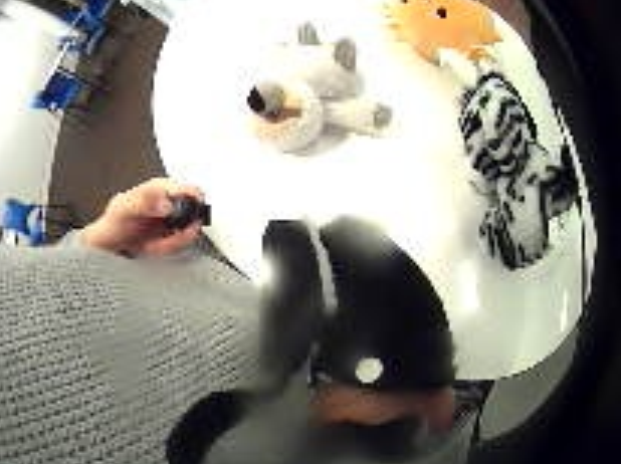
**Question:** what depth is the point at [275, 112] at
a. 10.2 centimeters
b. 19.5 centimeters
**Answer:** b

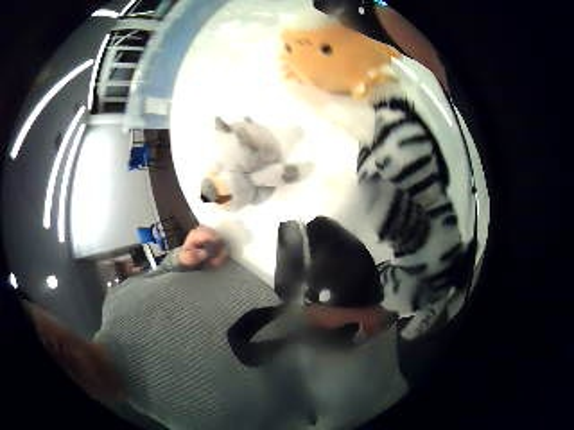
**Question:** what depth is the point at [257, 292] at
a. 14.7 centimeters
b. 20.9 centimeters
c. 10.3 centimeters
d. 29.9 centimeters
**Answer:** b

